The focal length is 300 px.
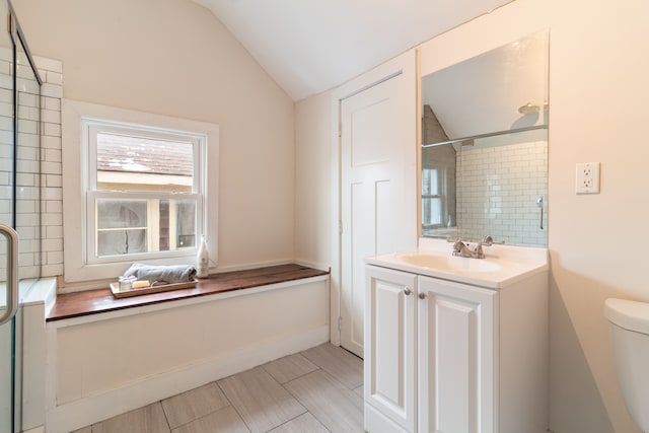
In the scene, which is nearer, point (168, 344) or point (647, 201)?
point (647, 201)

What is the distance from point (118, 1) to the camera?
203 centimetres

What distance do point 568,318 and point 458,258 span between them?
0.51m

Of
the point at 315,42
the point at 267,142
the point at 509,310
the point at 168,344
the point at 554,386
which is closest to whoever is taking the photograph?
the point at 509,310

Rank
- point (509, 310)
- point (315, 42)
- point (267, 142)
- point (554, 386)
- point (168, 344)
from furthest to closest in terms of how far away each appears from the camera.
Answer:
point (267, 142)
point (315, 42)
point (168, 344)
point (554, 386)
point (509, 310)

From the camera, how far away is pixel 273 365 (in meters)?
2.15

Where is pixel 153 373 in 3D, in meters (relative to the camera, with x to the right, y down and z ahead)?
(-0.99, 0.91, 1.76)

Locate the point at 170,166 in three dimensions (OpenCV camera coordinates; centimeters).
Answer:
(-118, -38, 233)

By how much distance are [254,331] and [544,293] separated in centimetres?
175

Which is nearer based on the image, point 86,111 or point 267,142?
point 86,111

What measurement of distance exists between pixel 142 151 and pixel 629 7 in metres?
2.74

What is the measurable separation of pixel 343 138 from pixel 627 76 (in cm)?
160

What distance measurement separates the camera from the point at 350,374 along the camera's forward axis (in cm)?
204

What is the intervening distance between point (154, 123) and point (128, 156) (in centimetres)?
30

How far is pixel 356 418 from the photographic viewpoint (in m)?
1.61

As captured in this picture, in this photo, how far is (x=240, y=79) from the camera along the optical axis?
8.46ft

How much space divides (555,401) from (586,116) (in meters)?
1.28

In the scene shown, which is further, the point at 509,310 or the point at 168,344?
the point at 168,344

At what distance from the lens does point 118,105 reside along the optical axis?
80.1 inches

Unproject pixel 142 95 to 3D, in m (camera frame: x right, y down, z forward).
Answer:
(-1.28, -0.85, 2.12)

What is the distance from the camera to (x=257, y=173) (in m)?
2.69

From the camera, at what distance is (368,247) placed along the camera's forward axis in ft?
7.29

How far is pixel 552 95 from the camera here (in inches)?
54.3
